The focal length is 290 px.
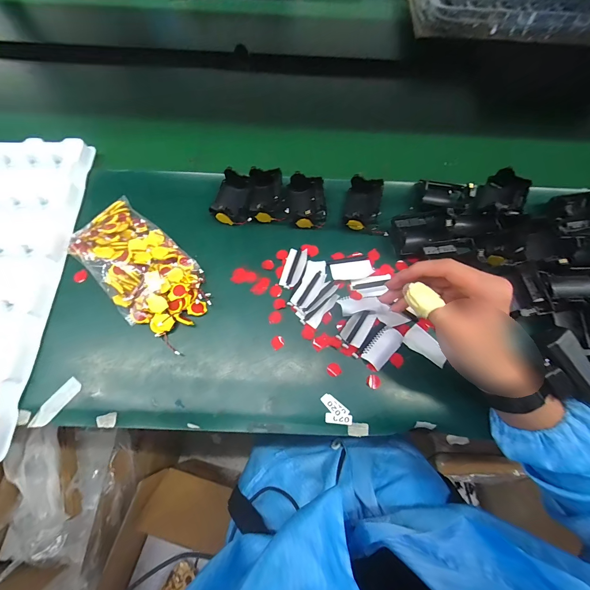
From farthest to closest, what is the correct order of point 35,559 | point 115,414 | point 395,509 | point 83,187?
1. point 35,559
2. point 83,187
3. point 395,509
4. point 115,414

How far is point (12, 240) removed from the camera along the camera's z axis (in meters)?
0.385

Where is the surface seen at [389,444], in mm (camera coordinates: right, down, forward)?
(156, 248, 481)

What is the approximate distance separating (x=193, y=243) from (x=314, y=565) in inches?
14.89

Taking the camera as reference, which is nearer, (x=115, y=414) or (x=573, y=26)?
(x=115, y=414)

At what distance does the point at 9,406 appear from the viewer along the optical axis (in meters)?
0.320

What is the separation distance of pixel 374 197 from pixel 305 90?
0.319 m

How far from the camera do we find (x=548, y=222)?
0.399 m

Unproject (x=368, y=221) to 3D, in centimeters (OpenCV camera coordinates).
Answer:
(10.5, -10.5, 41.2)

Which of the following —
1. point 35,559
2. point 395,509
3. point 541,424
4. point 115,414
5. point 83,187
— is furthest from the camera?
point 35,559

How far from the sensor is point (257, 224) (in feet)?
1.390

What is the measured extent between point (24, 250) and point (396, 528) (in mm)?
559

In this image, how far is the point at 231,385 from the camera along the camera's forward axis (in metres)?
0.346

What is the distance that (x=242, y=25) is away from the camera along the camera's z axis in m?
0.763

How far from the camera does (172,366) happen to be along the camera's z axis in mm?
349

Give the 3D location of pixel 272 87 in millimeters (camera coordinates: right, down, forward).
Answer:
(-47, -432, 603)

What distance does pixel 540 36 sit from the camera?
0.616 m

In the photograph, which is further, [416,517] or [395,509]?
[395,509]

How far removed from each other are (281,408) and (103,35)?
3.839ft

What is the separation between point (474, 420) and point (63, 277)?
53.7 centimetres

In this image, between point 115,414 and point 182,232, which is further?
point 182,232

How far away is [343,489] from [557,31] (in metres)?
1.008

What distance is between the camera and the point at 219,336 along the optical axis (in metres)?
0.364
